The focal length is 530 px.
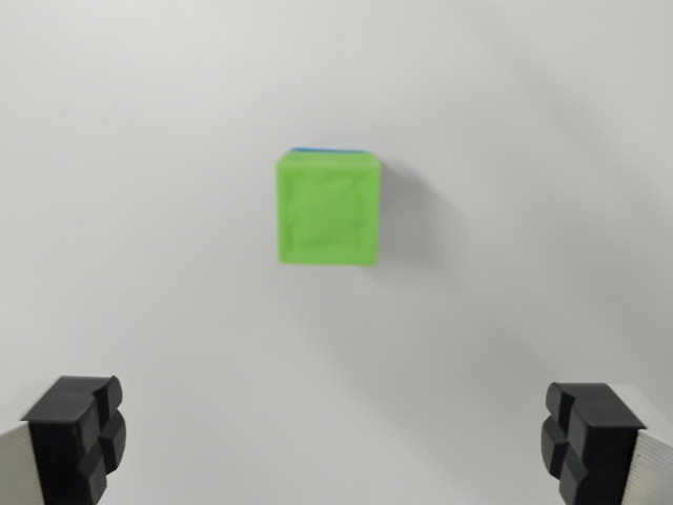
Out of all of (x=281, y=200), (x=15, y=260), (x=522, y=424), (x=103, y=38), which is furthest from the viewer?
(x=522, y=424)

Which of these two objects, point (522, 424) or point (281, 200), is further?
point (522, 424)

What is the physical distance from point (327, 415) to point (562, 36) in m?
0.322

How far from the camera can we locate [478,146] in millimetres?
371

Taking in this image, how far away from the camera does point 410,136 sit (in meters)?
0.368

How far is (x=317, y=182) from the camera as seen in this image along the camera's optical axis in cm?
27.5

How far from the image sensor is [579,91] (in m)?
0.360

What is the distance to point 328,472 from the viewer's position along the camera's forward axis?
441 mm

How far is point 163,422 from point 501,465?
0.276 metres

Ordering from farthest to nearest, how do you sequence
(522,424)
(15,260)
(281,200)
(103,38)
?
(522,424) > (15,260) > (103,38) > (281,200)

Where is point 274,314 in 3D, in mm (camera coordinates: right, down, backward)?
(-53, 45, -402)

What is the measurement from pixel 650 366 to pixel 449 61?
281 mm

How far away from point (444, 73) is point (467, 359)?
0.213 meters

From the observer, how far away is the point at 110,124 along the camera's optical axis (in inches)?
14.25

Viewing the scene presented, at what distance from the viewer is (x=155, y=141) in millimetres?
366

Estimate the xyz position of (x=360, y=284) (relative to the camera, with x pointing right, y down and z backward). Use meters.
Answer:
(0.012, 0.023, -0.397)

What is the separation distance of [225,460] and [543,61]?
38.2cm

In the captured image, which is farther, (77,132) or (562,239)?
(562,239)

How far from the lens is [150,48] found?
1.145 ft

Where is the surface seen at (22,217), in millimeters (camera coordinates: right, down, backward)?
(-227, -26, -378)

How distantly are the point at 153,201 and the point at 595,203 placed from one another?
314 mm

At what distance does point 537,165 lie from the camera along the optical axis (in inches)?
14.74

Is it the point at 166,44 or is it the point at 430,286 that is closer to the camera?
the point at 166,44
